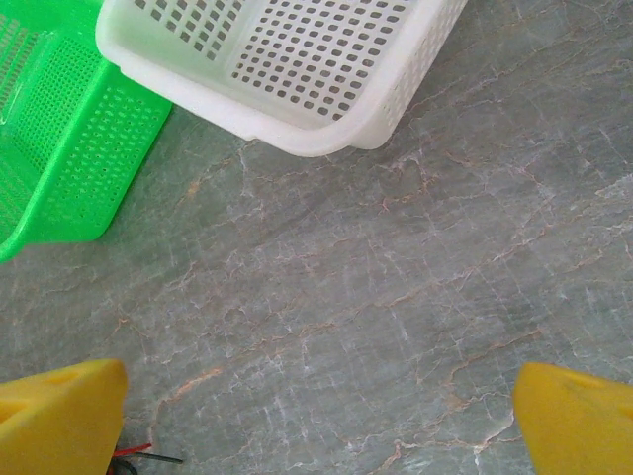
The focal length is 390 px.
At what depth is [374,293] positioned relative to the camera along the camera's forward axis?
0.894 ft

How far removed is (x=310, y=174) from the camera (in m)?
0.314

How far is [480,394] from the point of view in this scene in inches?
9.13

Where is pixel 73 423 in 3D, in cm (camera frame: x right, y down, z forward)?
(-4.8, 3.7, 7.5)

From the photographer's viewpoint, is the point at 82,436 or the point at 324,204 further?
the point at 324,204

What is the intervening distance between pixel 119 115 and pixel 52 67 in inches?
11.20

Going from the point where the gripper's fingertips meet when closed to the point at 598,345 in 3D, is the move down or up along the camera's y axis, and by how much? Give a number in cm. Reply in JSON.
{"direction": "down", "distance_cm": 2.6}

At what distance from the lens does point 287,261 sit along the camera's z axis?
1.014 ft

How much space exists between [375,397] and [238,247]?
0.534 feet

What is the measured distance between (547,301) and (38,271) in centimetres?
53.3

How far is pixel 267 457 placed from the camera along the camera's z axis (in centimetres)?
28.7

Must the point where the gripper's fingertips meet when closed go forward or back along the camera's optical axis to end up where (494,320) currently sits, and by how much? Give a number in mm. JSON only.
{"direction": "forward", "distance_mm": 142}

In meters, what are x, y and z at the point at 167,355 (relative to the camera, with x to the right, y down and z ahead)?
(-0.139, 0.110, 0.349)

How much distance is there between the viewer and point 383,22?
299mm

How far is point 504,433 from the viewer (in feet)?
0.731

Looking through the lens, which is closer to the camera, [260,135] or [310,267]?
[260,135]

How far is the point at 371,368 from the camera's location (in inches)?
10.40

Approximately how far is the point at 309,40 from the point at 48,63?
1.389ft

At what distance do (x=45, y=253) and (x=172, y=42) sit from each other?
1.023ft

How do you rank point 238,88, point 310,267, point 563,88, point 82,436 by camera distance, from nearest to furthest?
point 82,436
point 563,88
point 310,267
point 238,88

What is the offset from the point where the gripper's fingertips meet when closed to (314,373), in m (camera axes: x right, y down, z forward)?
(-0.005, 0.067, 0.189)

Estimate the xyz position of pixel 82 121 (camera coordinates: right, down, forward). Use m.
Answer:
(-0.192, -0.091, 0.308)

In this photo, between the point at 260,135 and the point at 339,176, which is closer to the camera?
the point at 260,135

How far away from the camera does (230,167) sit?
0.353m

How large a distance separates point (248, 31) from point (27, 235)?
26.5cm

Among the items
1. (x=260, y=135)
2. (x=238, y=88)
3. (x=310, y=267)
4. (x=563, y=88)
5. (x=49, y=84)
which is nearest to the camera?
(x=260, y=135)

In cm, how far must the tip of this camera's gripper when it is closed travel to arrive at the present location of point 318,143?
12.4
